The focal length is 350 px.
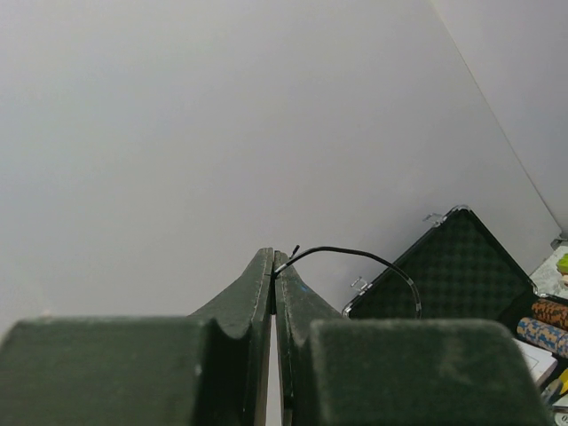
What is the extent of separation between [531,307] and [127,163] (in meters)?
0.71

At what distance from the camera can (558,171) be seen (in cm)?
65.2

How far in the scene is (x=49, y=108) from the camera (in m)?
0.49

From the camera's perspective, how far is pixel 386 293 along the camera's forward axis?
23.48 inches

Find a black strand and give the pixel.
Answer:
[355, 253]

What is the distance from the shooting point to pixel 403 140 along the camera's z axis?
635 mm

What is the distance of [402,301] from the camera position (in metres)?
0.60

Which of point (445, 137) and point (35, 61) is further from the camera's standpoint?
point (445, 137)

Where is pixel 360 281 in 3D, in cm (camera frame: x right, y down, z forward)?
(14.9, 11.7, 62.1)

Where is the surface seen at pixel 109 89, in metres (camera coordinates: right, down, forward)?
(-0.248, -0.188, 0.511)

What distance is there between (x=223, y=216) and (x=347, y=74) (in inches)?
12.73

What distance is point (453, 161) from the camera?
663mm

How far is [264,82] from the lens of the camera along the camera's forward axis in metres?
0.56

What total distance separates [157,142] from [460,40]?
56.6 cm

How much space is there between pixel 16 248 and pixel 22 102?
0.21 meters

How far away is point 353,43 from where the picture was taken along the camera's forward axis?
1.954 feet

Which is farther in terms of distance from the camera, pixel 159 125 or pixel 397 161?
pixel 397 161
